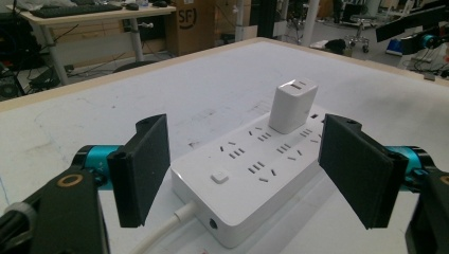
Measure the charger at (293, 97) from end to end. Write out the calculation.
Actual span ≈ 6.1 cm
Edges: (281, 132), (300, 79)
Span in pixels = √((300 - 281)² + (132 - 79)²) = 56 px
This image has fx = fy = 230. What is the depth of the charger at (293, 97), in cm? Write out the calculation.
Distance = focal length × actual span / span in pixels = 230 × 6.1 / 56 = 25.1 cm
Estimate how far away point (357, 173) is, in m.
0.081
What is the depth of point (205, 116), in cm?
33.8
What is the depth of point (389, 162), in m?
0.067
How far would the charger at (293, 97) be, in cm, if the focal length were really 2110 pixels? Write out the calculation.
Distance = focal length × actual span / span in pixels = 2110 × 6.1 / 56 = 229.8 cm
